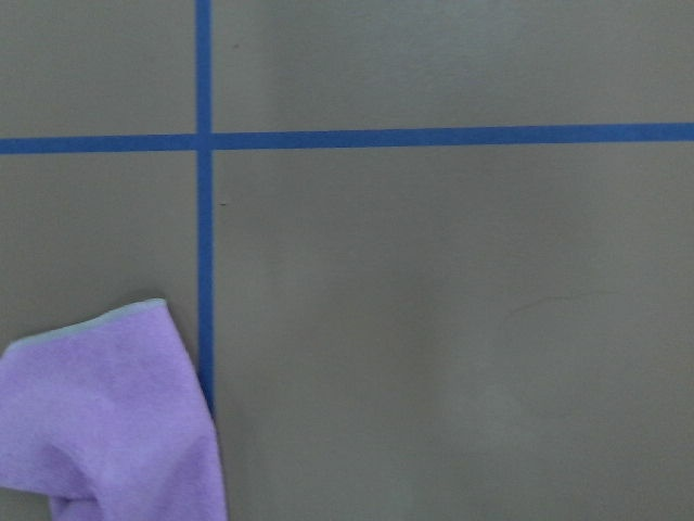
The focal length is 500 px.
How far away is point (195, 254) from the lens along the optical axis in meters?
0.311

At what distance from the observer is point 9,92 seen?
1.056 feet

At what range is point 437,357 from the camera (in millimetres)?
297

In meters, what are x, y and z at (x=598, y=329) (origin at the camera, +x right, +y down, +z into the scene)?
(0.142, 0.040, 0.286)

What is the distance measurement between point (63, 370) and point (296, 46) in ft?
0.803

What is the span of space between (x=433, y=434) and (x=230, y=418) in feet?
0.409

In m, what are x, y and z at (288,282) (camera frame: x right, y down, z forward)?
(-0.036, 0.015, 0.305)

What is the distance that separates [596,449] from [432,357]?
0.107m

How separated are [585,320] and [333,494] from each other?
0.181m

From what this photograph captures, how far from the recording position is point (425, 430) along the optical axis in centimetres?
29.9

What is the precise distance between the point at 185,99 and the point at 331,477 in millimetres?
248

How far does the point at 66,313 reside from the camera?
1.060 feet

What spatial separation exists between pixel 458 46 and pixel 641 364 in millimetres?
209

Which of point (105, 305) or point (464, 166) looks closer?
point (464, 166)

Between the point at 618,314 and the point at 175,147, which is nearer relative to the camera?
the point at 618,314

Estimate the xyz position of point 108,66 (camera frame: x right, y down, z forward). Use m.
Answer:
(-0.150, -0.120, 0.313)

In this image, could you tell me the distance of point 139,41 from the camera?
1.018 ft

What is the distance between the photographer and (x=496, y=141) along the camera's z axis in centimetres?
28.8

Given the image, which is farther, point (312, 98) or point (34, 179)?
point (34, 179)

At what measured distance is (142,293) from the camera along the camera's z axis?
0.316 metres

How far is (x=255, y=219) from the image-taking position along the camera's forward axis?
1.004 ft
